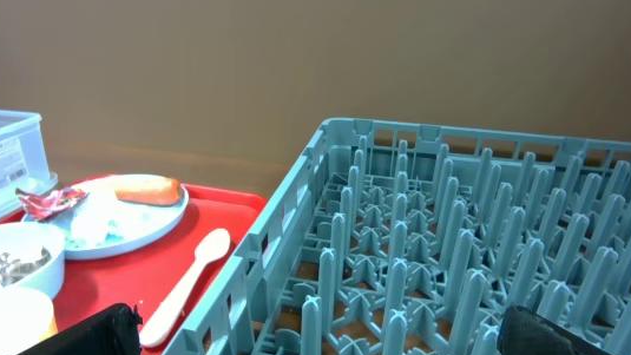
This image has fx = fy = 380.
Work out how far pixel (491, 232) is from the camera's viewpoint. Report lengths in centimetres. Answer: 41.7 centimetres
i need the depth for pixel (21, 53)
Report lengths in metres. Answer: 0.692 metres
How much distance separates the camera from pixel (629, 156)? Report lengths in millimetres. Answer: 503 millimetres
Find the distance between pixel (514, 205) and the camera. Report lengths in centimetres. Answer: 49.8 centimetres
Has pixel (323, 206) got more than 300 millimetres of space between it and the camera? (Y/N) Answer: Y
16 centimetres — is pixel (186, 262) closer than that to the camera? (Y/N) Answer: N
